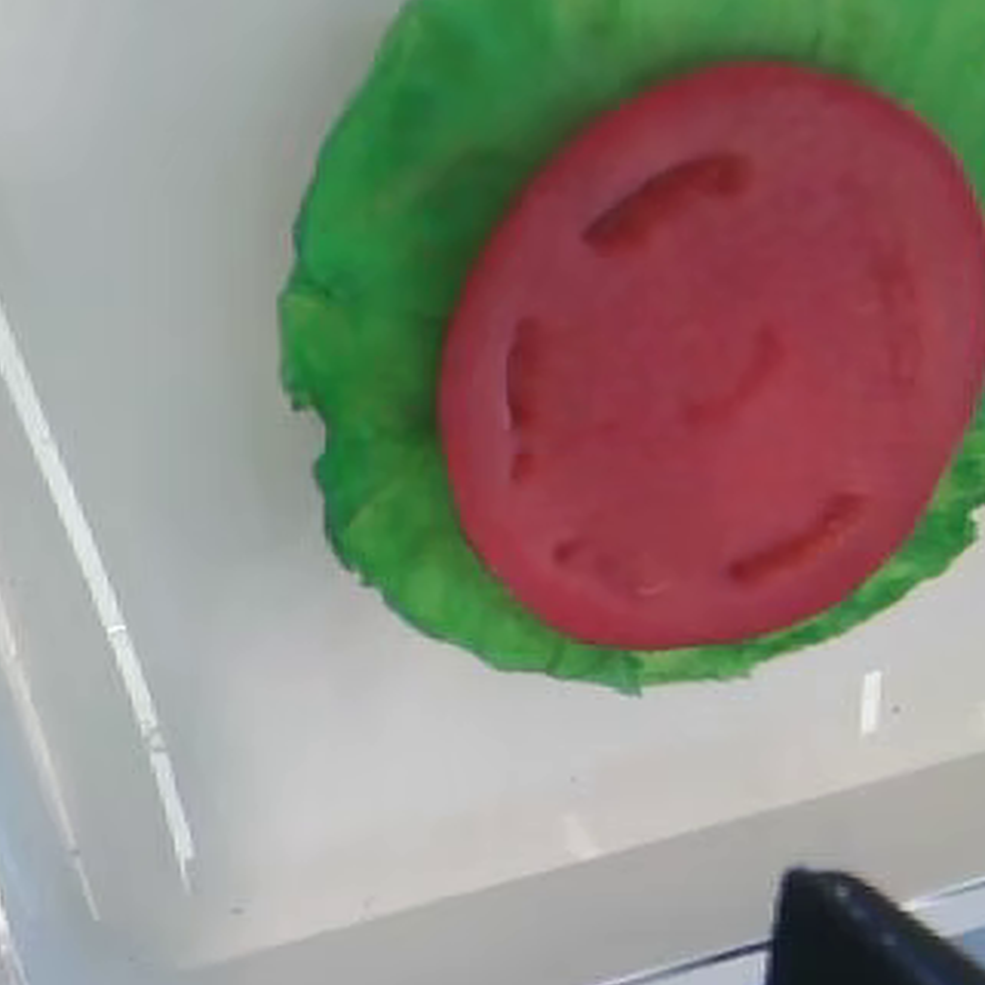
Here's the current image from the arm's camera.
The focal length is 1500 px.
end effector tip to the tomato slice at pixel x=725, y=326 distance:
4.6 inches.
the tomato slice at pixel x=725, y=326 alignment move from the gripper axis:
Right by 2.1 inches; up by 1.1 inches.
